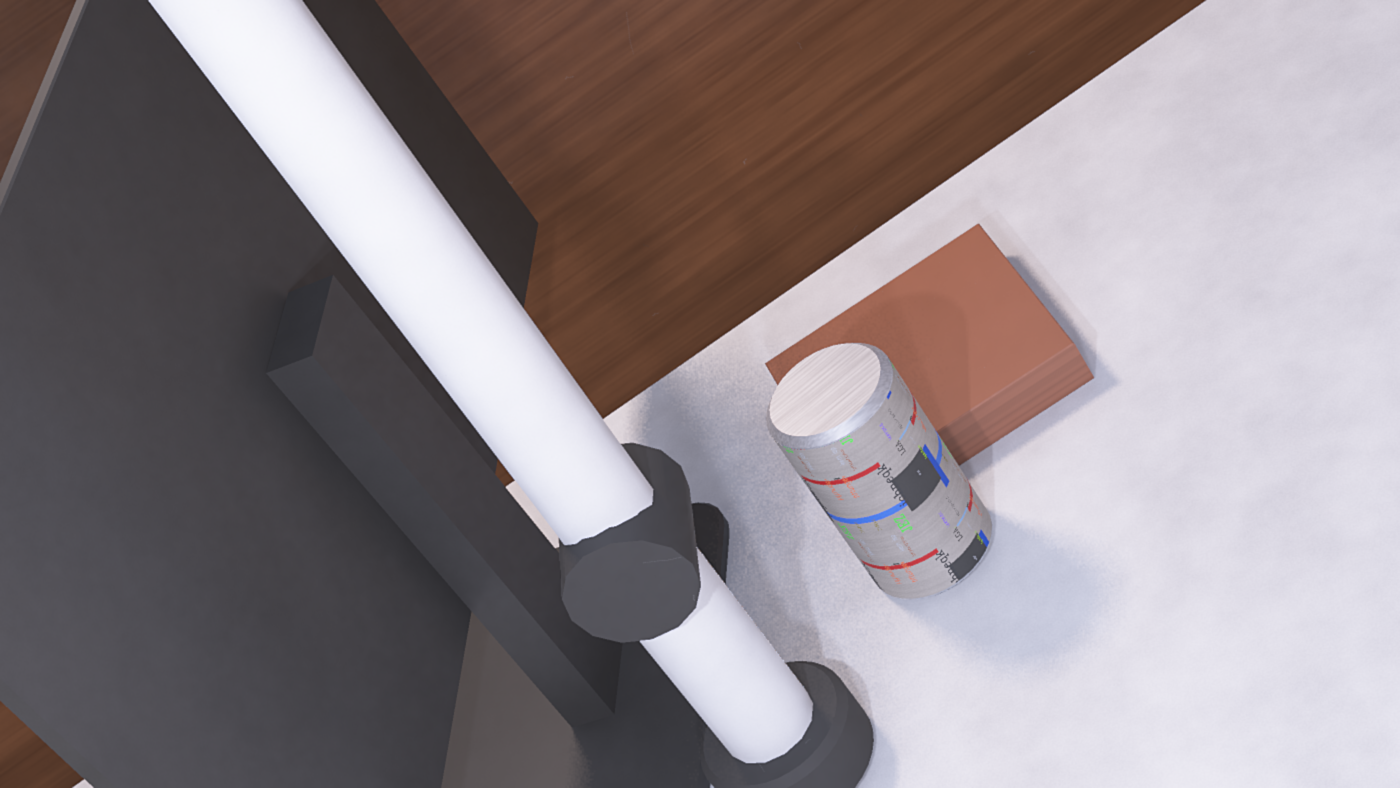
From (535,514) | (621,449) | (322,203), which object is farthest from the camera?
(535,514)

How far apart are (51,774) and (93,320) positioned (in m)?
0.773

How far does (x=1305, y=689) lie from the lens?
43.56 inches

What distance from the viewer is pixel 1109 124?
1.448 meters

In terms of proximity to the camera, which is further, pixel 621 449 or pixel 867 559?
pixel 867 559

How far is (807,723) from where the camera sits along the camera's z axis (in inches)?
46.77

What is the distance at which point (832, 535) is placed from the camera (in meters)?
1.325

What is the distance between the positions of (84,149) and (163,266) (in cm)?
6.1

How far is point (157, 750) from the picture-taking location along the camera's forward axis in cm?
99.5

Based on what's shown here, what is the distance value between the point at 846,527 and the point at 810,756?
4.65 inches

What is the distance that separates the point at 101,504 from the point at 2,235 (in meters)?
0.112

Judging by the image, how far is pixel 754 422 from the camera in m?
1.421

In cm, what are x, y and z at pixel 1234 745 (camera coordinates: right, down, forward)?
(22.9, 15.1, 110.5)

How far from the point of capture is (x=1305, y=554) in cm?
115.9

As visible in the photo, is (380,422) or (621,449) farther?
(380,422)

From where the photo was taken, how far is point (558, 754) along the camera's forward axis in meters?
1.299

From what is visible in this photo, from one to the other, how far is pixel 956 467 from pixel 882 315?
0.536 feet

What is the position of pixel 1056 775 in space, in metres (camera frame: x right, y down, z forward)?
(0.158, 0.169, 1.142)

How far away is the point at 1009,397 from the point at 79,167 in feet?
1.579

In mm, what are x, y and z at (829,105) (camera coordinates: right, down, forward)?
(84, -187, 1674)

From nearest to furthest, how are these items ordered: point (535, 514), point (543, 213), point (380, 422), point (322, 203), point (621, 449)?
1. point (322, 203)
2. point (621, 449)
3. point (380, 422)
4. point (535, 514)
5. point (543, 213)

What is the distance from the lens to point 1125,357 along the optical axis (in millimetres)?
1308

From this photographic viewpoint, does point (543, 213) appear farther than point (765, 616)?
Yes
